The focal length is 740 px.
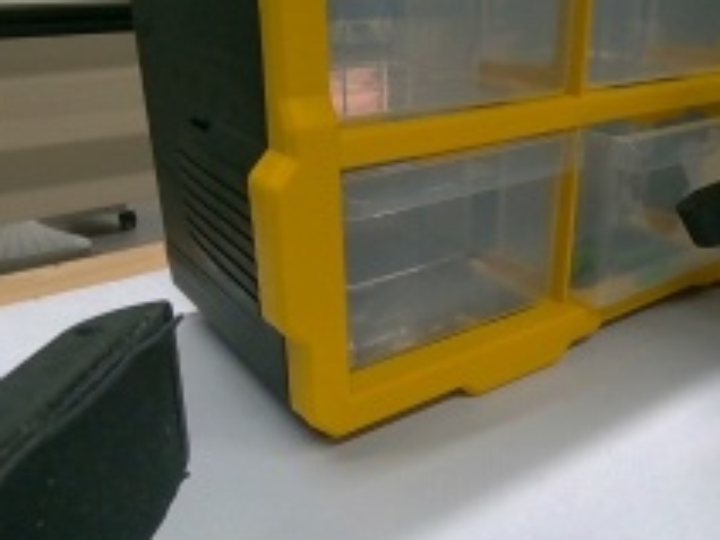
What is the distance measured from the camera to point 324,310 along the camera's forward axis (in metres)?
0.253

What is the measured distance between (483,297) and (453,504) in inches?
3.80

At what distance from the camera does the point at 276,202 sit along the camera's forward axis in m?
0.231

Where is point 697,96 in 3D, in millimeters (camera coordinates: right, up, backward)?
(161, 83, -337)

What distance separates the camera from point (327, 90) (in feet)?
0.756

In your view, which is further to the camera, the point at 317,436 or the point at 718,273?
the point at 718,273

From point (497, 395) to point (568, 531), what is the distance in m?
0.082

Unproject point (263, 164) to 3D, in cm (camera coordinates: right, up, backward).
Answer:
(-2.9, 3.3, -23.6)

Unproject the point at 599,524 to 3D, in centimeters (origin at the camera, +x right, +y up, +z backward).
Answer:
(8.1, -8.6, -23.8)

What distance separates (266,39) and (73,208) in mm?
1273

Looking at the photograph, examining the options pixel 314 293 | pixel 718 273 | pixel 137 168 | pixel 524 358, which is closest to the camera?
pixel 314 293

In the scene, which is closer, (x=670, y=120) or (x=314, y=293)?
(x=314, y=293)

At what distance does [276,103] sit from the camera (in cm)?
22.9

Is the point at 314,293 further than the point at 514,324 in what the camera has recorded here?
No

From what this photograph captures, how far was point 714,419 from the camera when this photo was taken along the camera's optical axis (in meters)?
0.288

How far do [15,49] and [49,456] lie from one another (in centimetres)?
135.3

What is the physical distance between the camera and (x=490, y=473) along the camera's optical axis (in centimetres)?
26.6

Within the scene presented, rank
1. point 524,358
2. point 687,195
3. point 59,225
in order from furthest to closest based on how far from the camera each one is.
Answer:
point 59,225 → point 687,195 → point 524,358

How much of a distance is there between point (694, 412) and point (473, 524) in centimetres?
11.5

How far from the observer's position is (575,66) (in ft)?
0.964

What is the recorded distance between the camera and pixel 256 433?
0.296m

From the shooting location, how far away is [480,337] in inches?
12.17

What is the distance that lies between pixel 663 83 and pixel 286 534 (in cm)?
25.0
